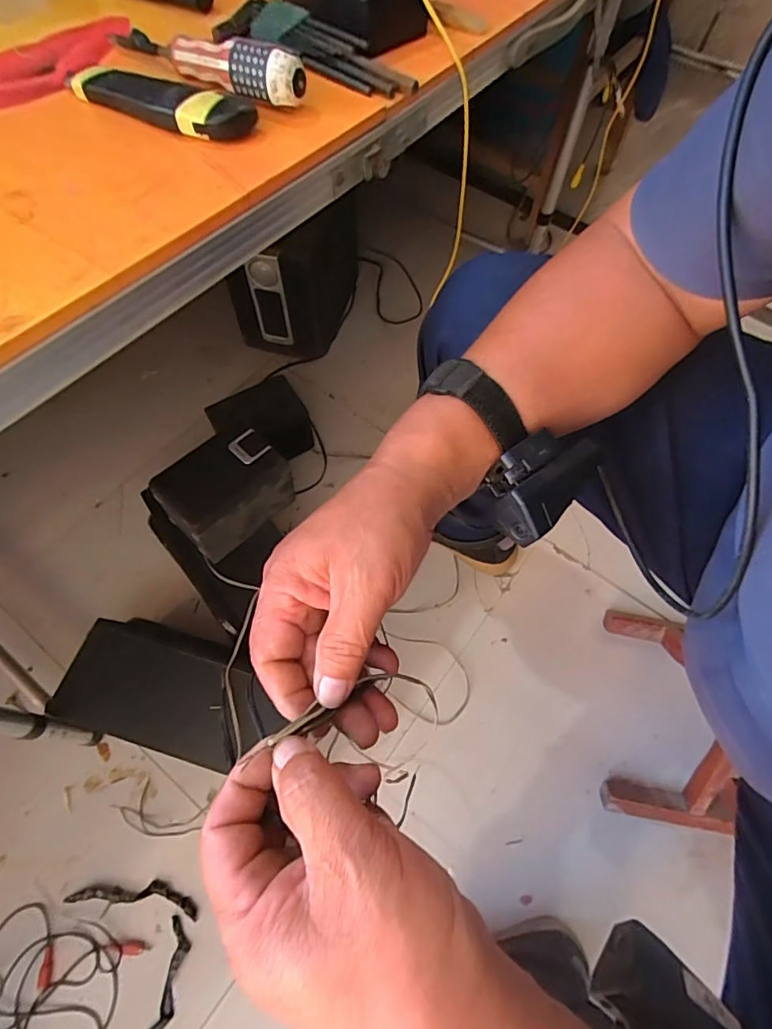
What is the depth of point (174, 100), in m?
0.34
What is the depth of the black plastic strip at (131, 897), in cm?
58.3
